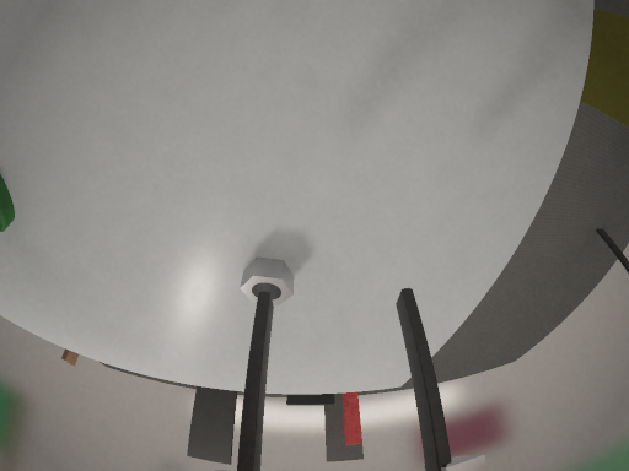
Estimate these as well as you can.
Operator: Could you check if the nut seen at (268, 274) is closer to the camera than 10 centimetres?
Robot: No.
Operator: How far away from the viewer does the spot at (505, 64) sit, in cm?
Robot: 8.4 centimetres.
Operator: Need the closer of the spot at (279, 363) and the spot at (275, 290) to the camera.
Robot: The spot at (275, 290).
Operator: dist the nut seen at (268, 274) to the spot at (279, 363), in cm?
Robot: 20.7 centimetres.
